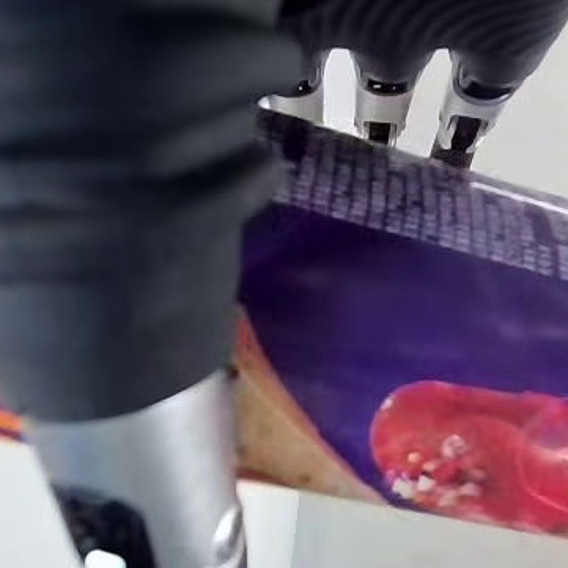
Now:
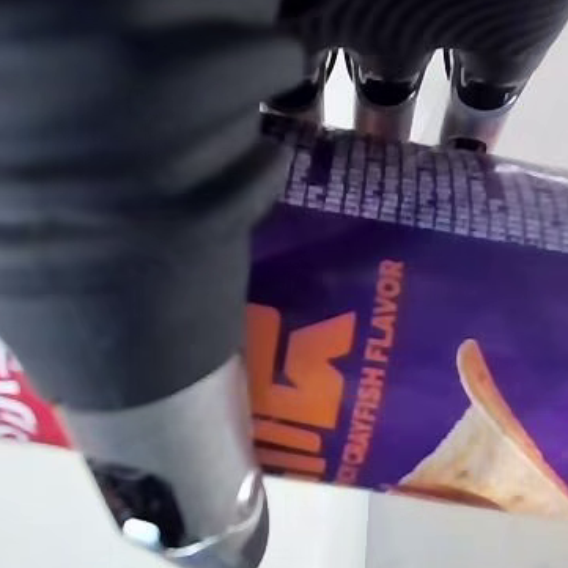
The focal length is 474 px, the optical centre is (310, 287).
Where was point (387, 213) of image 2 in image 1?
moved
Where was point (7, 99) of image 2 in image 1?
on the gripper
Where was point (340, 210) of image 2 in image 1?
moved
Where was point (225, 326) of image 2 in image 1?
on the gripper
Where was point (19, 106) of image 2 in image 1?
on the gripper
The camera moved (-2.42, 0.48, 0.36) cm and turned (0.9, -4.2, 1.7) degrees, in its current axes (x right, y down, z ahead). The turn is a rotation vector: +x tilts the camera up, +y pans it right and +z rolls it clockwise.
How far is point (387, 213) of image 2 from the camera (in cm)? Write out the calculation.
Same point in image 1: it moved, so can't triangulate
Estimated depth ≈ 8.6 cm
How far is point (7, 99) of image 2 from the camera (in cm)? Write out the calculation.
Same point in image 1: it moves with the camera, so can't triangulate
Estimated depth ≈ 4.0 cm
